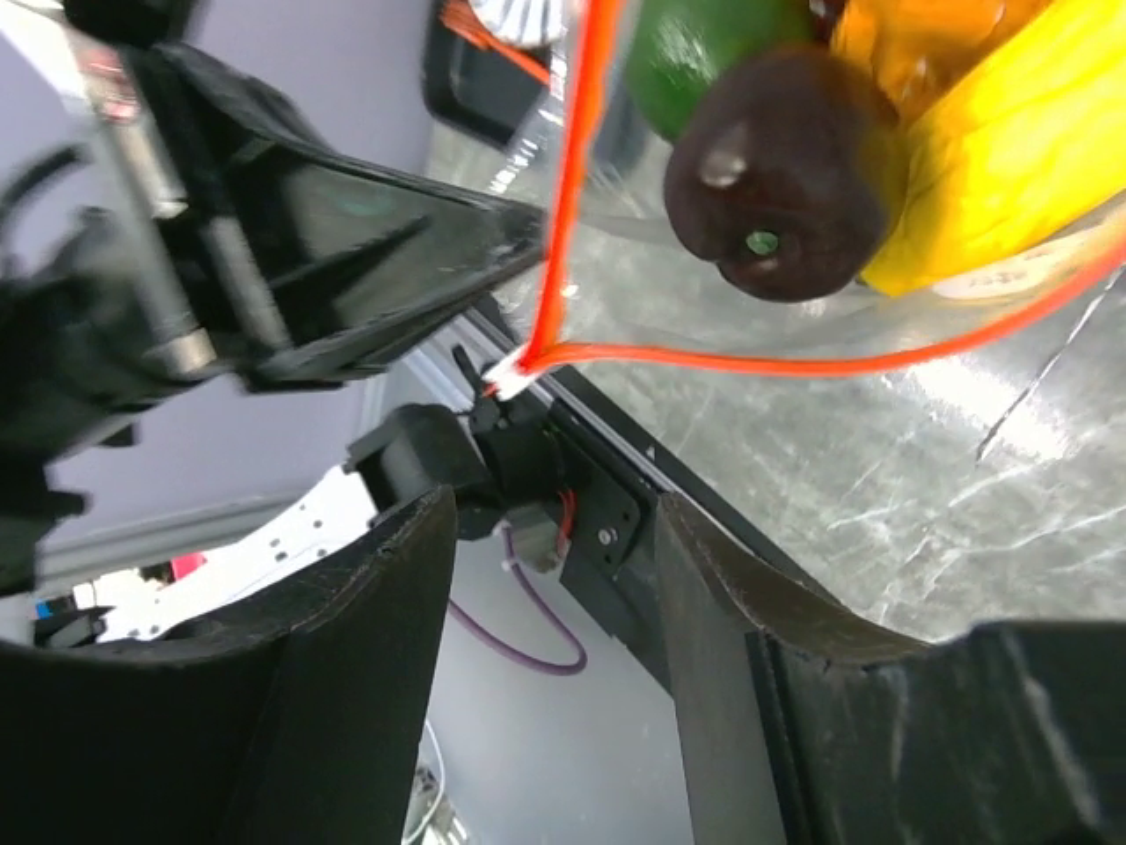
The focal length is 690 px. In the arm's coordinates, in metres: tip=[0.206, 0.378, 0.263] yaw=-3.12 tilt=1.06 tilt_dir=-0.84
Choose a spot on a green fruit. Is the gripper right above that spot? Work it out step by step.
Green fruit: at (687, 39)
Where the gripper would land: (989, 403)
Offset right in the picture ≈ -0.038 m
Offset up in the picture ≈ 0.124 m
Picture right, in the arm's axes = (cos(yaw), sin(yaw)) = (cos(-3.12), sin(-3.12)) = (-1.000, -0.022)
Picture up, in the arm's axes = (-sin(yaw), cos(yaw)) = (0.022, -1.000)
Move = offset right * picture right + offset up * picture up = -0.038 * (-1.000, -0.022) + 0.124 * (0.022, -1.000) = (0.041, -0.123) m
Target = tip + move = (0.206, 0.378) + (0.041, -0.123) = (0.247, 0.255) m
Length of the move = sqrt(0.041^2 + (-0.123)^2) = 0.130 m
Lined up (within 0.02 m)? 0.130 >= 0.02, so no
